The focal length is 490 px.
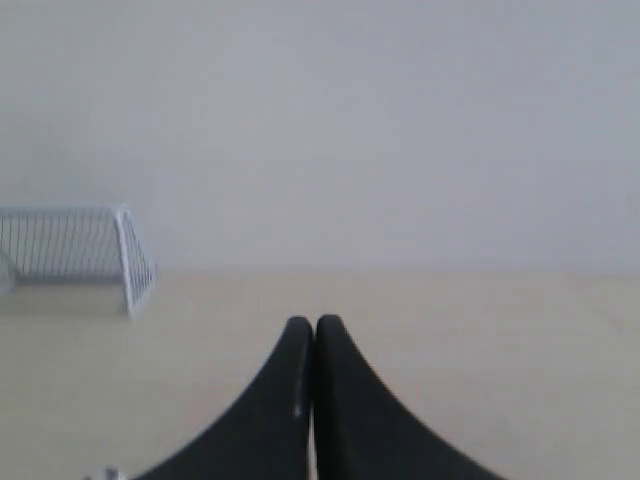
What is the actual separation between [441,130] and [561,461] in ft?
1.268

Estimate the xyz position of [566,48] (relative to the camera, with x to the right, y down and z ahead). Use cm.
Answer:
(29.4, -20.5, 59.1)

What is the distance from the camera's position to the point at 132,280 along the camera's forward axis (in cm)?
60.9

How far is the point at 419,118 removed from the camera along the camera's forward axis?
625 millimetres

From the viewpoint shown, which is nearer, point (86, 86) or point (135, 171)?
point (86, 86)

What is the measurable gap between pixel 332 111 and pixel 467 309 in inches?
11.89

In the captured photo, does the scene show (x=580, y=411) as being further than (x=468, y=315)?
No

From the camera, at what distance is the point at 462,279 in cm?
69.5

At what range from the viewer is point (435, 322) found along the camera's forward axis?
0.594 meters

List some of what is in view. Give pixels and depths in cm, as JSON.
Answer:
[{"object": "goal", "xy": [75, 251], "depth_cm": 66.4}]

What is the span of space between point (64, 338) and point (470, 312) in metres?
0.481

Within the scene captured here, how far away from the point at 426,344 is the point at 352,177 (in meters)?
0.234

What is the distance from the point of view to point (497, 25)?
1.908 ft

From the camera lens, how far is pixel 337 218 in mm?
678

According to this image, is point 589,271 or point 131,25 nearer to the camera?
point 131,25

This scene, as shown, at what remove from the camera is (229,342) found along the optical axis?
1.823 ft

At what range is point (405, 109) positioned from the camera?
0.621 meters

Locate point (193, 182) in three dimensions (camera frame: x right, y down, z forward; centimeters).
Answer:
(-16.8, -5.1, 66.2)
